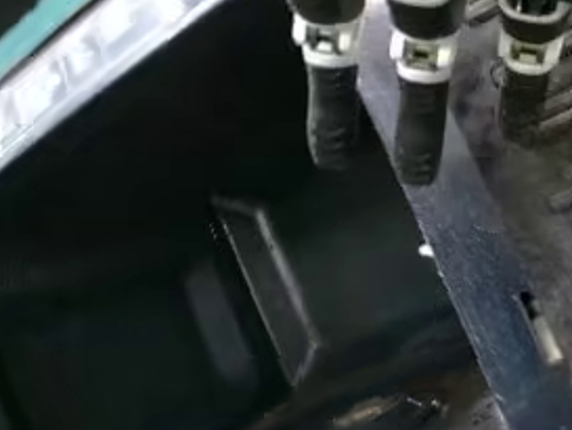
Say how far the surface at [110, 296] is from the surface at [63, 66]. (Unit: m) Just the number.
0.243

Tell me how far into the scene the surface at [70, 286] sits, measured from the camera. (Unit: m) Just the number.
0.507

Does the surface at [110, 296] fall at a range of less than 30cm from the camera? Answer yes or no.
No

